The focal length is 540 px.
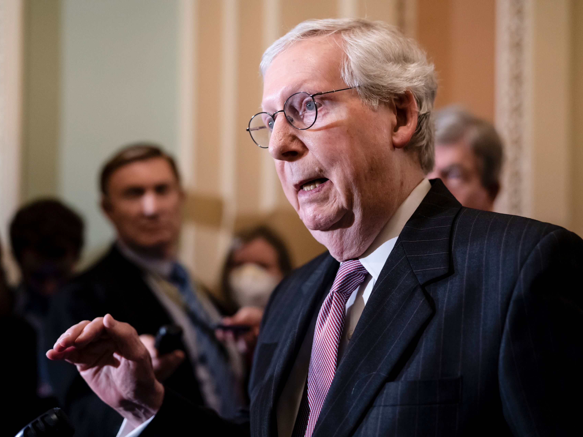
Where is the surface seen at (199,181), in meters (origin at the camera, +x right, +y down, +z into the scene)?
(-0.59, -0.24, 3.48)

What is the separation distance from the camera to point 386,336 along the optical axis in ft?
3.39

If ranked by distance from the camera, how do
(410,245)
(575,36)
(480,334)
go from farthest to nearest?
(575,36), (410,245), (480,334)

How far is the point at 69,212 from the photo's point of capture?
300 centimetres

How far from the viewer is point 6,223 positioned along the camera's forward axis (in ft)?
10.1

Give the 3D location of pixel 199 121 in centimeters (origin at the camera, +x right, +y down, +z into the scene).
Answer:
(-60, -63, 351)

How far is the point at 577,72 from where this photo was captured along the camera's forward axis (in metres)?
3.04

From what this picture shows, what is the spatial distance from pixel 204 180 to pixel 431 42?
5.38 ft

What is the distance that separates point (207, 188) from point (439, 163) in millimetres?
1674

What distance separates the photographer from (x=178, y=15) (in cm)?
354

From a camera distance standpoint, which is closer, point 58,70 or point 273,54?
point 273,54

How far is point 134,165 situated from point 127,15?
4.40 ft

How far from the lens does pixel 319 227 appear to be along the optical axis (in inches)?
47.5

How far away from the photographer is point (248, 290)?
3.15 meters

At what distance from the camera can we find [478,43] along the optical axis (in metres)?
3.24

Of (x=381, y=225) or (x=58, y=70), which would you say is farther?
(x=58, y=70)

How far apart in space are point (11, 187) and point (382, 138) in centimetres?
268

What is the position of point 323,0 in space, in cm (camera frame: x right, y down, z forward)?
(19, -134, 333)

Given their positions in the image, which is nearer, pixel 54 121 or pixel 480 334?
pixel 480 334

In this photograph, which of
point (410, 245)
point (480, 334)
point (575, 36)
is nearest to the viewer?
point (480, 334)

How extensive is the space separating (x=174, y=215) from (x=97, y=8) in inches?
63.8

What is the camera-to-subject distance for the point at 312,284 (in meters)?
1.40

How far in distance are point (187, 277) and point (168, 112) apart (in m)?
1.27
